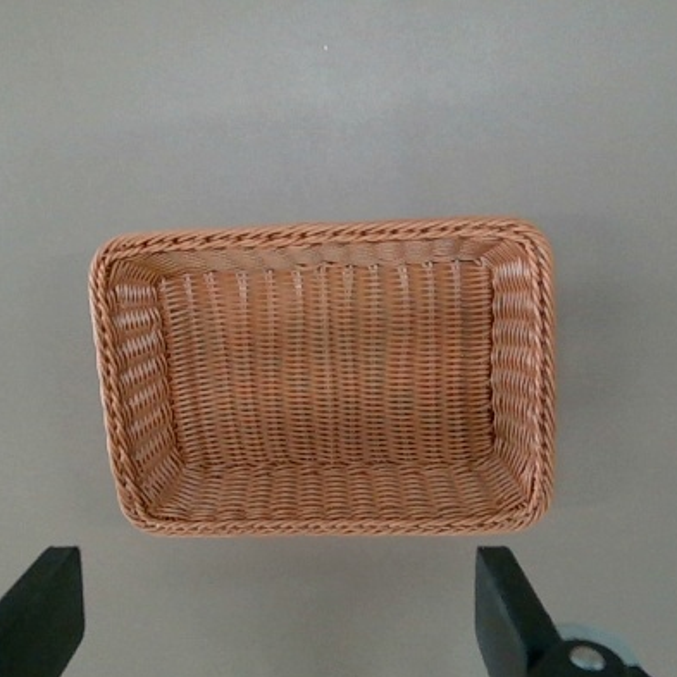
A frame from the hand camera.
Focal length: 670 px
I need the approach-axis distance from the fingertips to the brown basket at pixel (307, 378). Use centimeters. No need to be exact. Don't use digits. forty centimetres
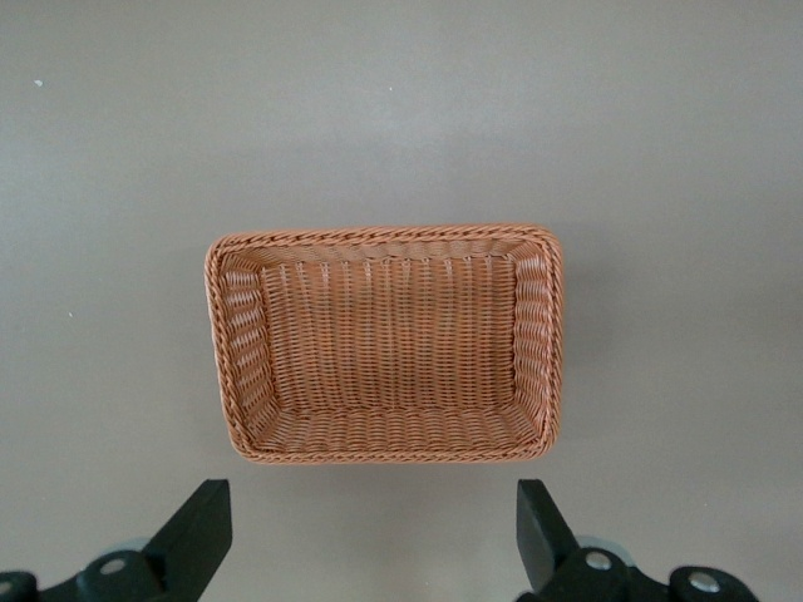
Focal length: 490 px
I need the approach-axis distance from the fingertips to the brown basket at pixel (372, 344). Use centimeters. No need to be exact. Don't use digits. thirty-seven centimetres
